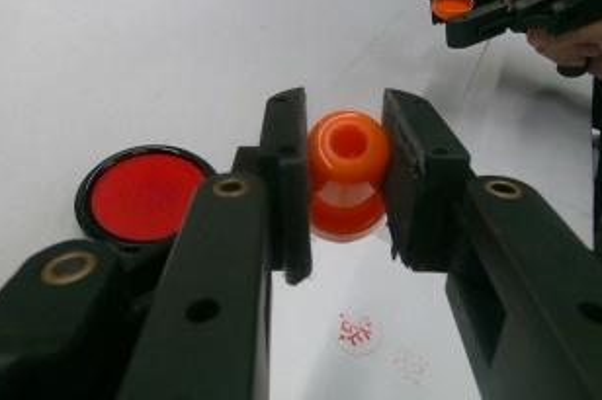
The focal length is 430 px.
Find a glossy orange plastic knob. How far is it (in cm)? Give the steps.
Position in the image: (346, 137)
Opposite edges: (348, 112), (348, 240)
Span in the image = 240 - 112 = 128 px
Real span: about 3.2 cm
Distance = focal length * real span / span in the image = 430 * 3.2 / 128 = 10.8 cm
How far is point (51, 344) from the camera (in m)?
0.05
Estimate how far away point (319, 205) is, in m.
0.10
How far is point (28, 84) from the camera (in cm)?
26.1
